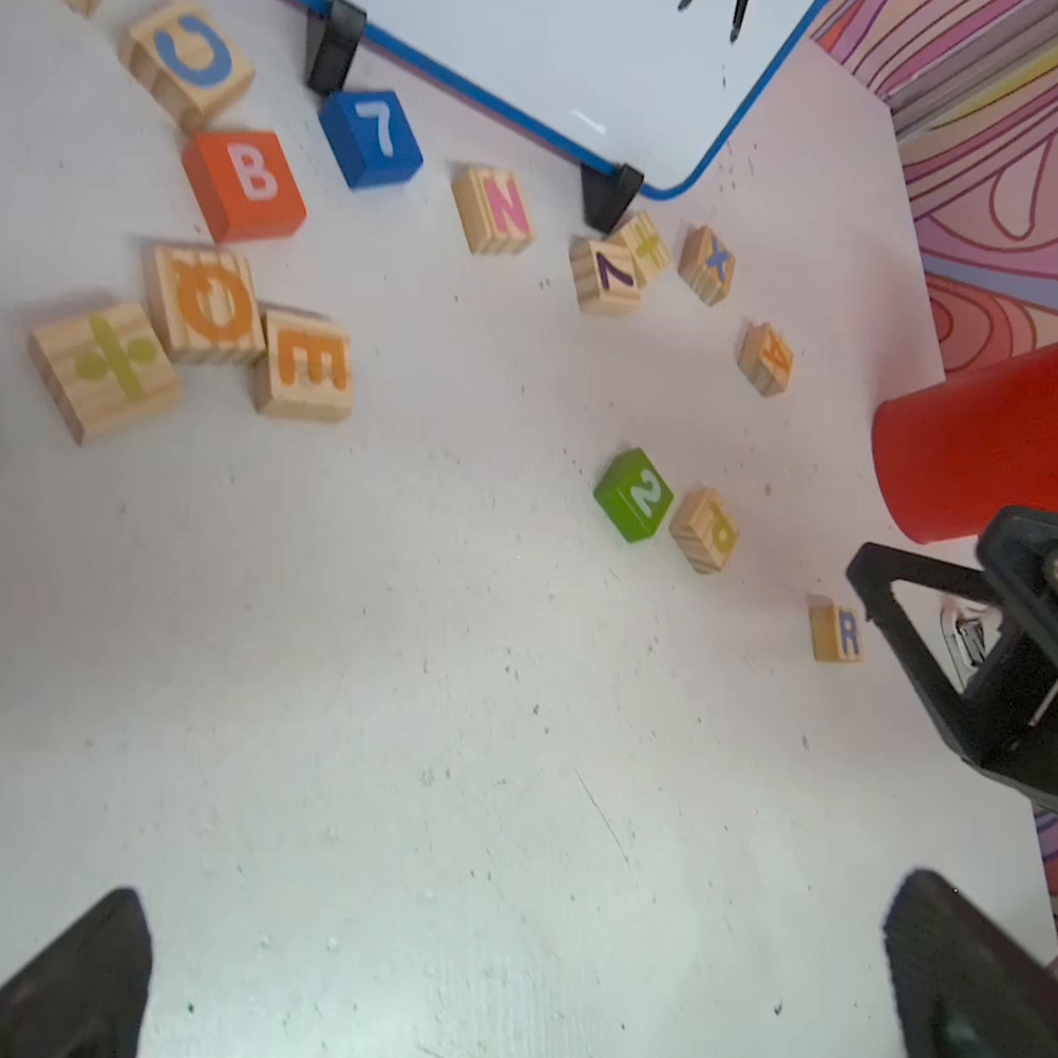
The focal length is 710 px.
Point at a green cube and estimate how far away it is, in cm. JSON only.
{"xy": [630, 493], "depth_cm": 32.3}
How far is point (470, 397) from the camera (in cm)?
29.4
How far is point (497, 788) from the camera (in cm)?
26.6
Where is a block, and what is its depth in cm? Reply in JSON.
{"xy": [102, 361], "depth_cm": 19.7}
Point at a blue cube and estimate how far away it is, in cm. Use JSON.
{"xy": [363, 119], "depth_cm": 26.8}
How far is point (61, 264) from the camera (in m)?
0.208
